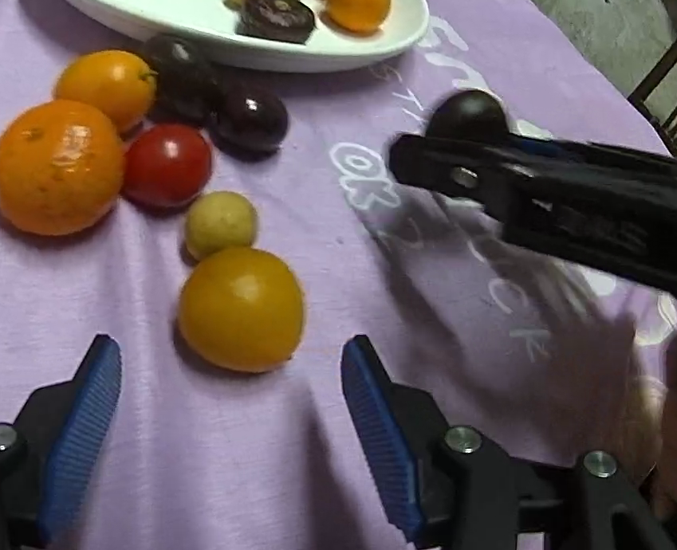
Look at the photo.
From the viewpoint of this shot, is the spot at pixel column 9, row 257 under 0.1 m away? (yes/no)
no
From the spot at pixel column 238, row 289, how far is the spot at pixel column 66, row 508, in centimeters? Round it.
about 7 cm
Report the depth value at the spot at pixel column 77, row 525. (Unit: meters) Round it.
about 0.10 m
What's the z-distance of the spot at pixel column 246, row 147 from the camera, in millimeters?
about 186 mm
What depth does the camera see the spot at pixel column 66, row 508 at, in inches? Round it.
about 3 in
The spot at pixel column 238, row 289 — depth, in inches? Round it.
about 5 in
